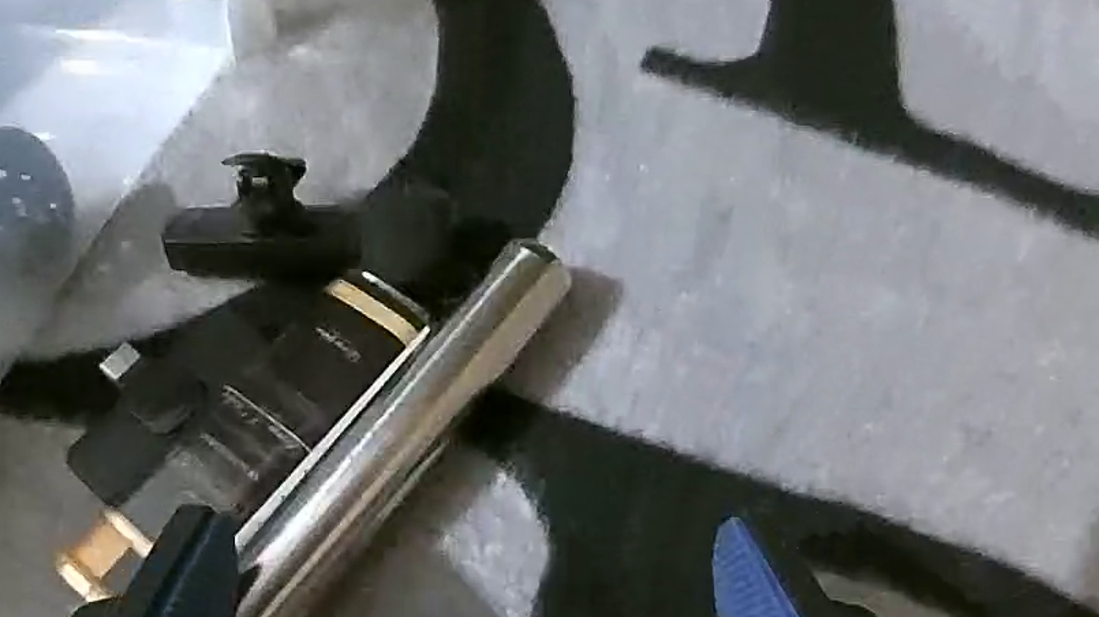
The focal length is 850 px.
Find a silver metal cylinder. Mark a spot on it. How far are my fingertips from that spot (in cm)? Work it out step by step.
Where the fingertips would meet: pixel (479, 551), depth ~ 12.9 cm
Silver metal cylinder: pixel (299, 542), depth ~ 12.8 cm
Ahead = object depth - fingertip depth = 12.8 - 12.9 = -0.1 cm
Right of the fingertips ~ -2.8 cm
Down from the fingertips ~ -0.1 cm
Distance = sqrt(ahead**2 + right**2 + down**2) = sqrt((-0.1)**2 + (-2.8)**2 + (-0.1)**2) = 2.8 cm
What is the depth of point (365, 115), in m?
0.202
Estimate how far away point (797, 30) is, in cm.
22.2
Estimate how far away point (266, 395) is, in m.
0.148
